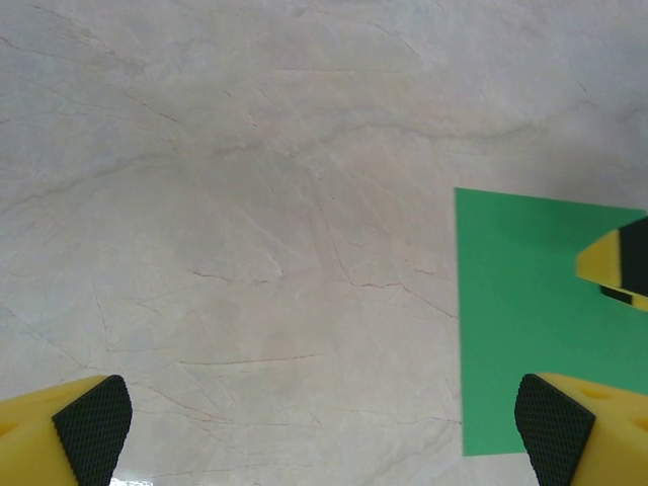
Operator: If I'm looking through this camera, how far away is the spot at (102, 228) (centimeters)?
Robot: 23.6
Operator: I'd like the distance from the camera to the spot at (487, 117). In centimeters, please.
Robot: 32.0
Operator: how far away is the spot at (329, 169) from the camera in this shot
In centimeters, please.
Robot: 27.8
